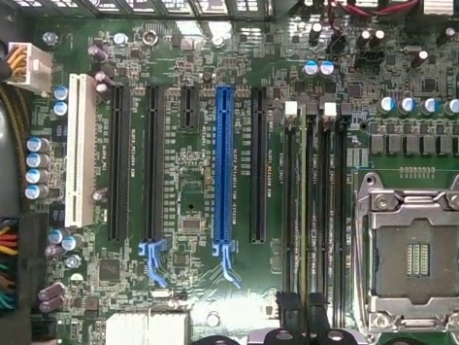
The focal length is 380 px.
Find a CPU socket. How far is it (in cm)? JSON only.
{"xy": [418, 270], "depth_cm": 22.7}
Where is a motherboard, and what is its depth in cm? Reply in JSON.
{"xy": [367, 163], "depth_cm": 23.0}
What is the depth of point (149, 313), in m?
0.22
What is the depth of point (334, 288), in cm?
22.6
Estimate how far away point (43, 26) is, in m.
0.23
